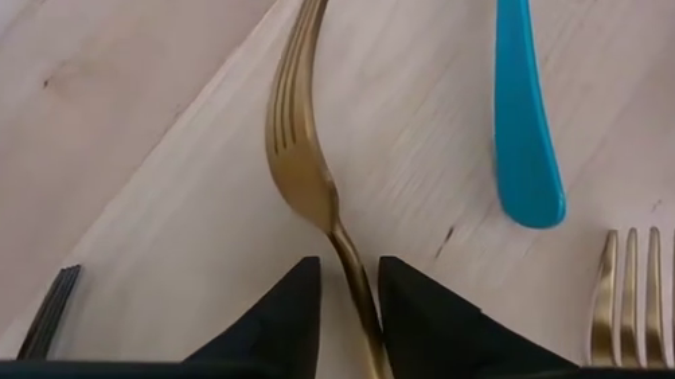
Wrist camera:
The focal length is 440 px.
the gold fork near (295,157) ahead of fingertips along the gripper's axis	0.007 metres
TCP advance needed to reach the teal handle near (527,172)	0.005 metres
the gold fork near (295,157) lateral position vs fingertips	left by 0.013 metres
lateral correction for the teal handle	right
